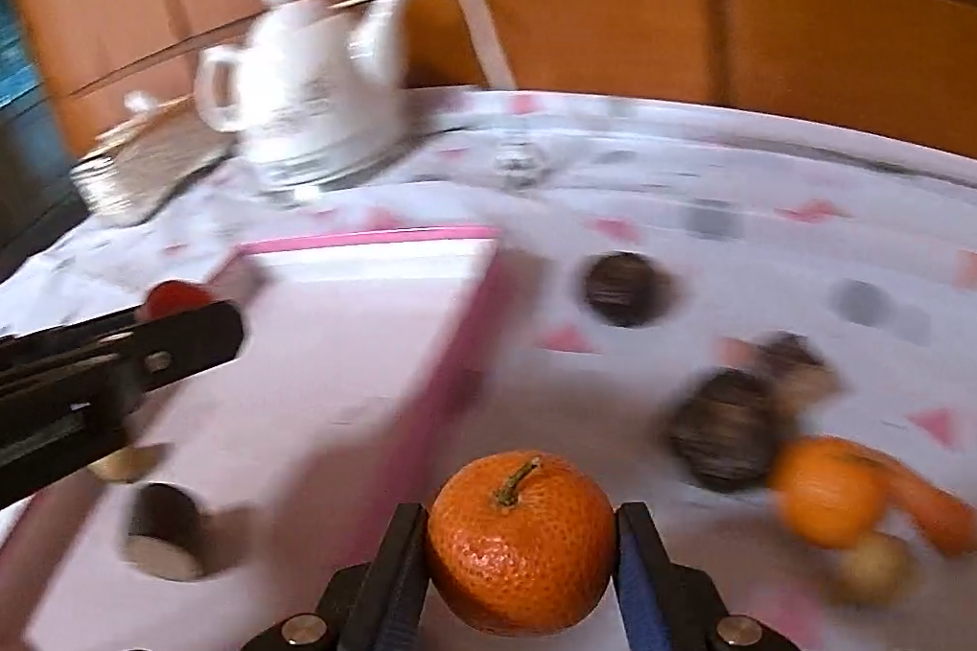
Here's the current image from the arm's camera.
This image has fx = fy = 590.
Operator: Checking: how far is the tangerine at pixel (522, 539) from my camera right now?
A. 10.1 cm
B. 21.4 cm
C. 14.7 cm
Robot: A
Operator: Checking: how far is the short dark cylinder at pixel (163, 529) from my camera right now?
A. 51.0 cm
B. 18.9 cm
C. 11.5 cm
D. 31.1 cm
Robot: B
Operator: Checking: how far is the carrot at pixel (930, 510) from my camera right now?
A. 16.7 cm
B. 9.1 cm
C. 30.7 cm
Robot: A
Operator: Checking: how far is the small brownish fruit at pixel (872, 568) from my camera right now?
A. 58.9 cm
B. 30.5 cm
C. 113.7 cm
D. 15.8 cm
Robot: D
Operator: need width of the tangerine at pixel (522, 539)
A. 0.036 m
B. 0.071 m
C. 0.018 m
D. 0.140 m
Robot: A
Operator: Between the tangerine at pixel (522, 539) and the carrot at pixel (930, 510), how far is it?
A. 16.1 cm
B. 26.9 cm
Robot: A
